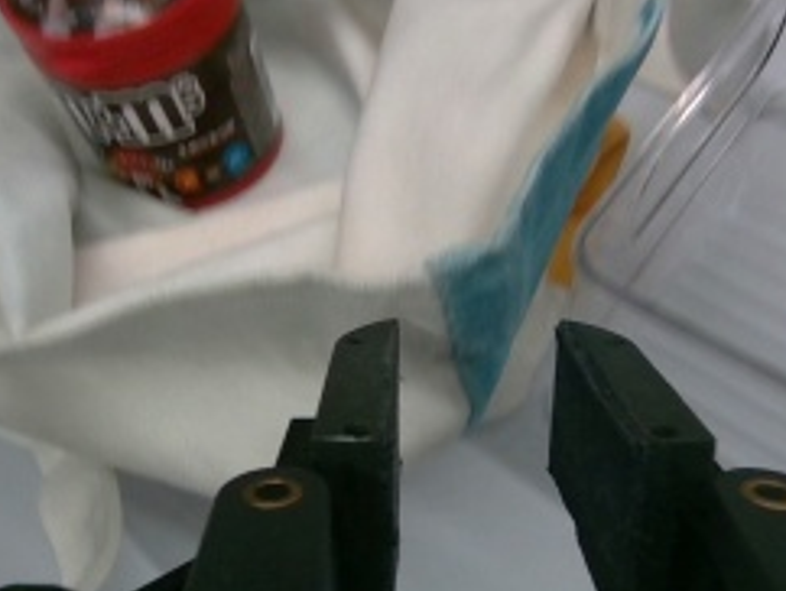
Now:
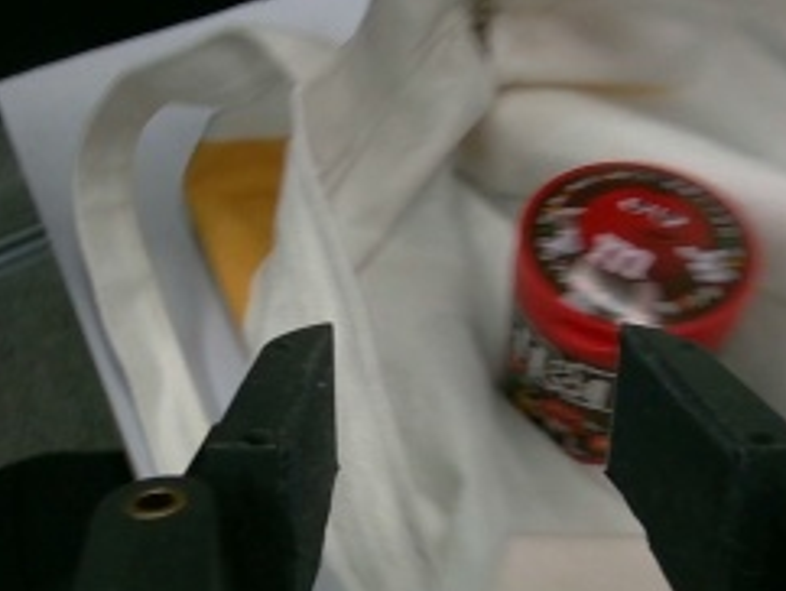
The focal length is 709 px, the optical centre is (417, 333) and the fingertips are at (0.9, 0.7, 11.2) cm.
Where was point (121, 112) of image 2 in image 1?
out of view
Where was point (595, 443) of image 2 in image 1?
[180, 182]
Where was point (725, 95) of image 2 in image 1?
out of view
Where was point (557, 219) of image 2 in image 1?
out of view
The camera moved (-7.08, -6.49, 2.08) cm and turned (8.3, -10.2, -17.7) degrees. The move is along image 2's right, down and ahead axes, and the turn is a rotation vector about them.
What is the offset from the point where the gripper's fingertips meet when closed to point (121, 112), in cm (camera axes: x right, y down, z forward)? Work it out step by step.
Same point in image 1: out of view, so can't triangulate
Estimated depth ≈ 27.0 cm
Right of the camera ≈ -11.4 cm
Down from the camera ≈ -8.5 cm
Offset = (right, down, depth) - fingertips = (-11.4, -8.5, 27.0) - (0.9, 0.7, 11.2) = (-12.3, -9.2, 15.8) cm
If I closed now, would that point be between the fingertips? no
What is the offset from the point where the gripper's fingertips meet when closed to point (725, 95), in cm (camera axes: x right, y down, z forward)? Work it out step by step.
Same point in image 1: out of view, so can't triangulate
Estimated depth ≈ 27.3 cm
Right of the camera ≈ 12.0 cm
Down from the camera ≈ -9.3 cm
Offset = (right, down, depth) - fingertips = (12.0, -9.3, 27.3) - (0.9, 0.7, 11.2) = (11.1, -10.0, 16.1) cm
If I closed now, would that point be between the fingertips? no
